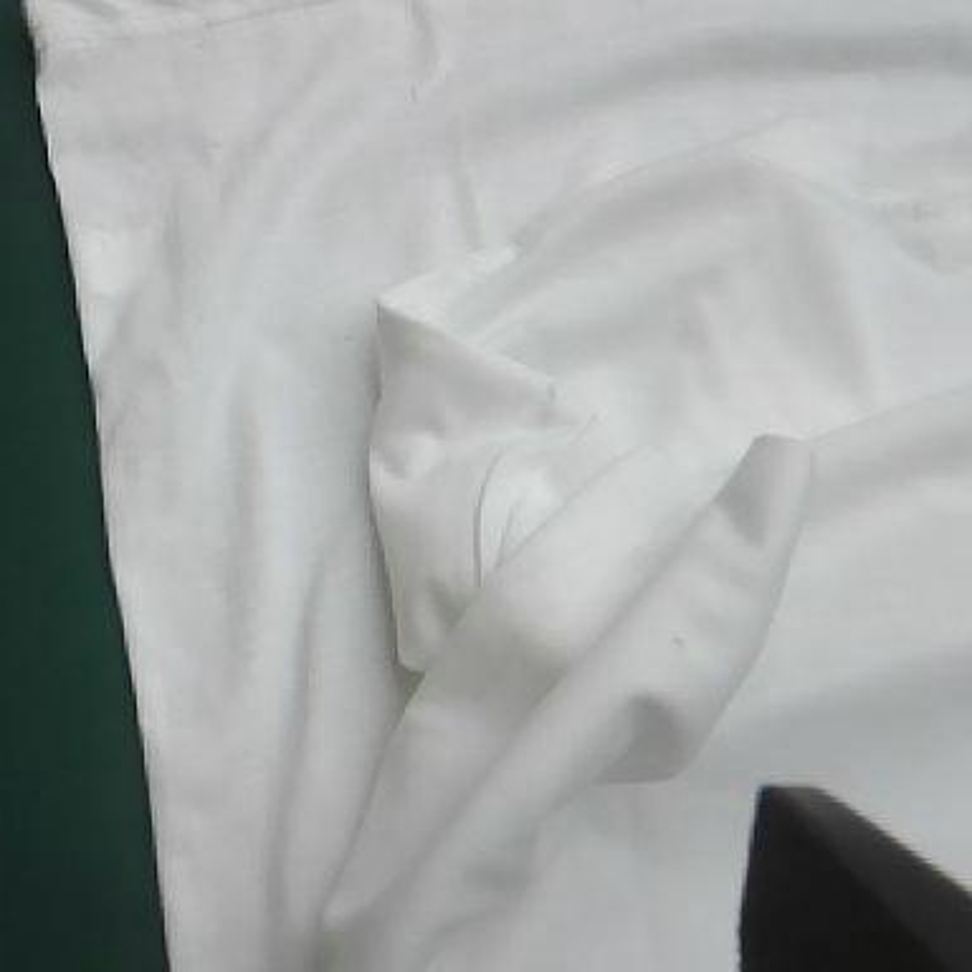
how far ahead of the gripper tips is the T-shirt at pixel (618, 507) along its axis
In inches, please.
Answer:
7.9 in
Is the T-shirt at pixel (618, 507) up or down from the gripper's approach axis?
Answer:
Down
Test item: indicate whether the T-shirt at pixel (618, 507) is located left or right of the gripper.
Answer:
Right
